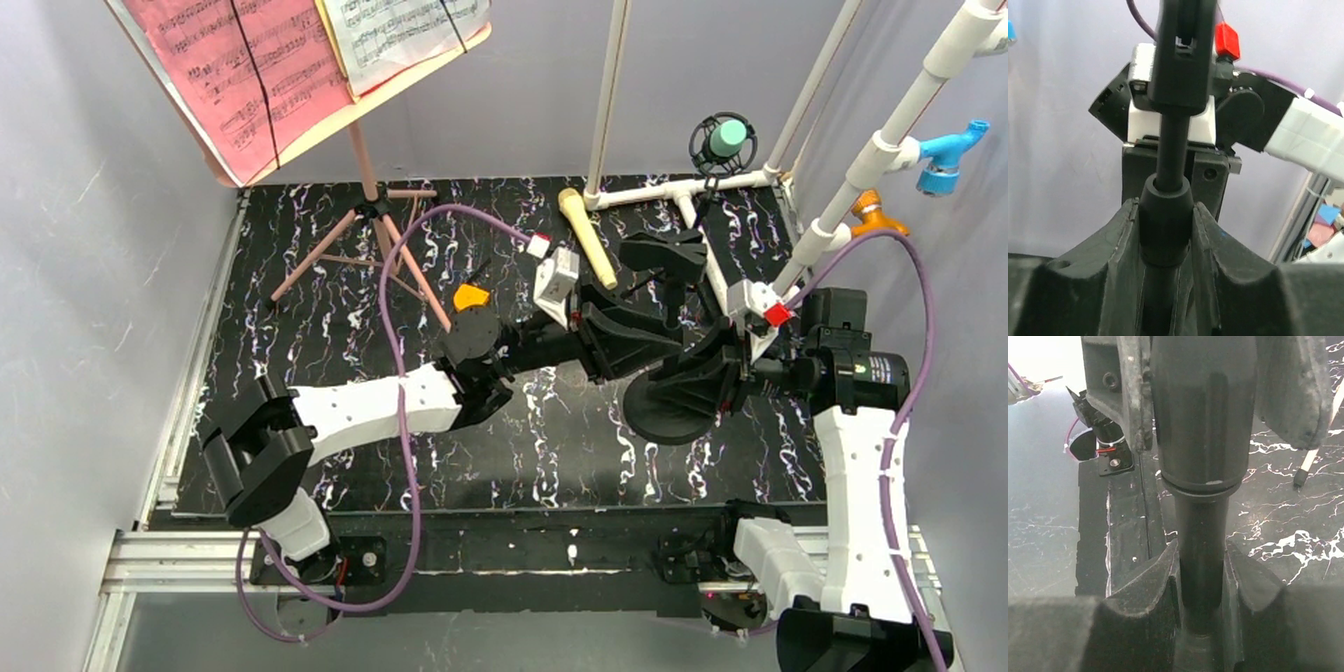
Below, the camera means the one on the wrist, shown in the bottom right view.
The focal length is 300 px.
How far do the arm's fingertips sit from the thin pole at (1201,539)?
48 millimeters
